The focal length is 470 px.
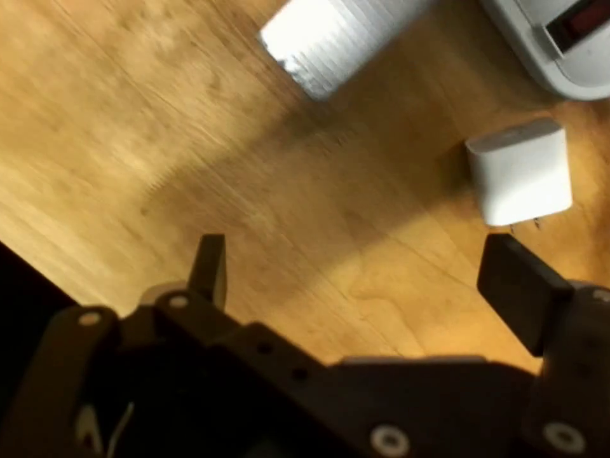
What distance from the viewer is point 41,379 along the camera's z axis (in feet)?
0.267

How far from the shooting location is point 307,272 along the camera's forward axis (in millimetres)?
294

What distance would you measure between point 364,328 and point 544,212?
0.428ft

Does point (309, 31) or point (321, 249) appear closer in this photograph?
point (309, 31)

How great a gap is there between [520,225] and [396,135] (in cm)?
9.0

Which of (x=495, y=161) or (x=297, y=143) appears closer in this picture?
(x=495, y=161)

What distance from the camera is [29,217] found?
0.938 ft

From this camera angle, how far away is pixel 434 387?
0.093 metres

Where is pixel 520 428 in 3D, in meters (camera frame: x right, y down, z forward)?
(0.034, 0.031, 0.075)

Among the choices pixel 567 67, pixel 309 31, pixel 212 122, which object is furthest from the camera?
pixel 212 122

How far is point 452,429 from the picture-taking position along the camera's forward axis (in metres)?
0.083

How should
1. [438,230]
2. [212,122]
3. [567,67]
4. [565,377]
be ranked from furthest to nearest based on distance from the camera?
[438,230]
[212,122]
[567,67]
[565,377]

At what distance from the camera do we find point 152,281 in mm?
304

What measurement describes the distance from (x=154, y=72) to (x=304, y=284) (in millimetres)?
152

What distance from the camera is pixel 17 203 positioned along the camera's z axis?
0.925 feet

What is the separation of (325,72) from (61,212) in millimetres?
182

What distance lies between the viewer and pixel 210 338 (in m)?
0.097

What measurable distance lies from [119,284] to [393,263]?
0.180 m

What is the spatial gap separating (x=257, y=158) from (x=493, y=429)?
20.0 cm

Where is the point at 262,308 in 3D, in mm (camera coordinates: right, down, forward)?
(-29, 53, 308)

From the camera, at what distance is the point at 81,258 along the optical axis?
0.298 m

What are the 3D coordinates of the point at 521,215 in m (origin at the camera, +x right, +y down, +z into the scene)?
(0.108, -0.007, 0.241)
